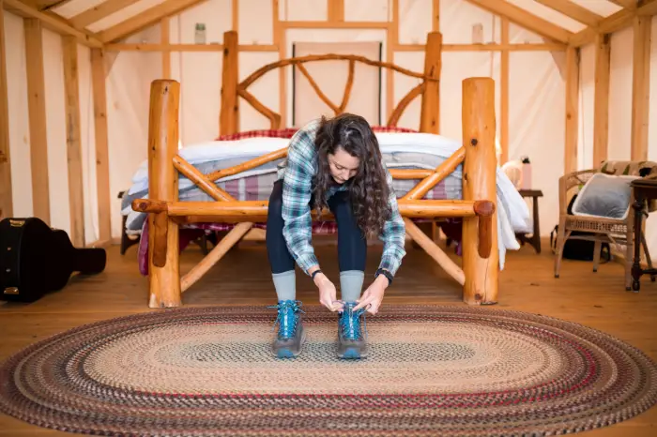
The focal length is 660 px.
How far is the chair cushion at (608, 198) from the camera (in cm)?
316.0
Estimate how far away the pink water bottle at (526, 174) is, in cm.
443.0
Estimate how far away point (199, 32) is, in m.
4.770
